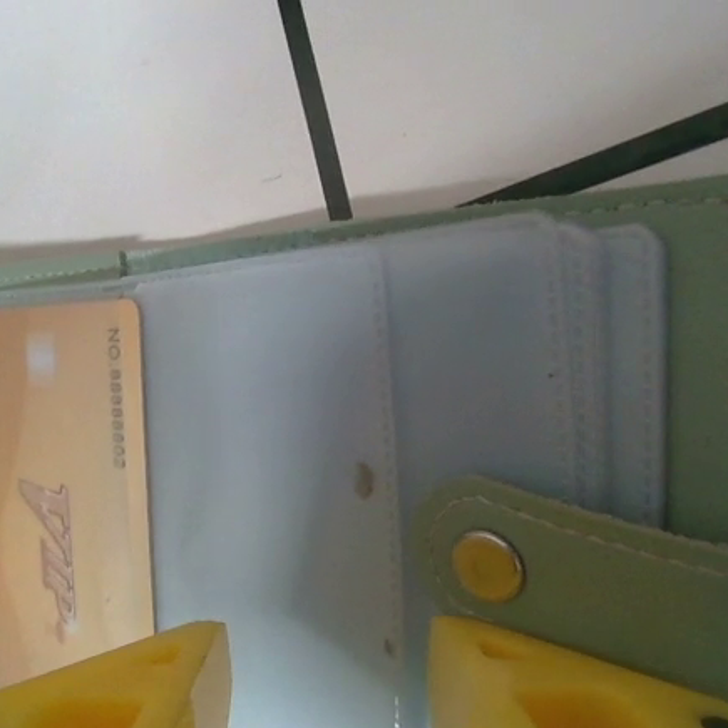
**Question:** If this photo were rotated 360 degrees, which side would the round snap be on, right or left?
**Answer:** Right

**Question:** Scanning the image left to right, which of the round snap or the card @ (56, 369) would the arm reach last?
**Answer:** The round snap

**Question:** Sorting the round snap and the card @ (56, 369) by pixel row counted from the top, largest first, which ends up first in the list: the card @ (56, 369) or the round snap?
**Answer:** The round snap

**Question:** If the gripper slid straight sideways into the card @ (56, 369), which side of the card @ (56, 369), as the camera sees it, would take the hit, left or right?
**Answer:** Right

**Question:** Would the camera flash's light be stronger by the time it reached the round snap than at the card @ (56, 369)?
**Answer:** Yes

